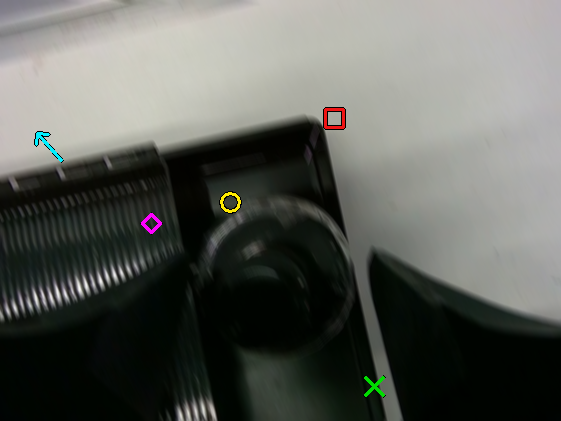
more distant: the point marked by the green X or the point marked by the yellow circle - The point marked by the yellow circle
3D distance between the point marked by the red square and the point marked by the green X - 7 inches
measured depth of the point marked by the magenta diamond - 9 inches
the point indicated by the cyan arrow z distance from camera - 9 inches
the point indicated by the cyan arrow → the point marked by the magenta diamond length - 4 inches
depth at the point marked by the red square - 9 inches
